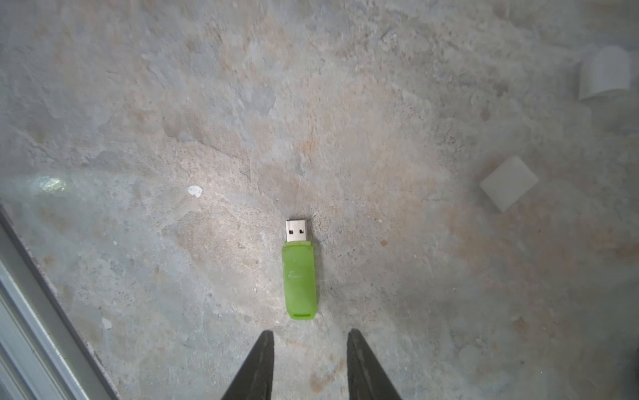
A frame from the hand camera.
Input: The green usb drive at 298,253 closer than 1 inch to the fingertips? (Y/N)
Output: N.
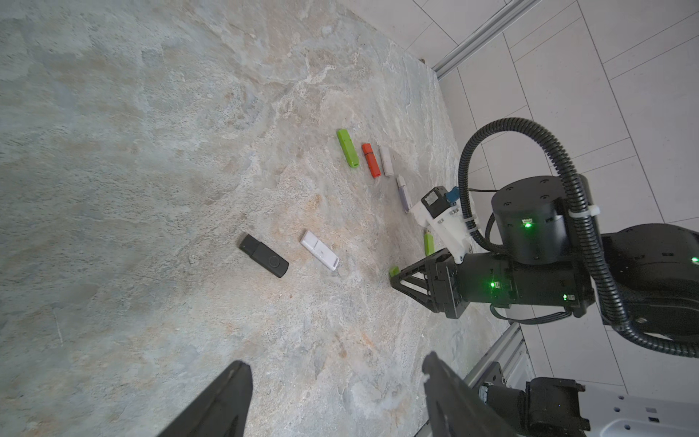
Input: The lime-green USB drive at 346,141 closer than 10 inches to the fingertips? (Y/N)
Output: N.
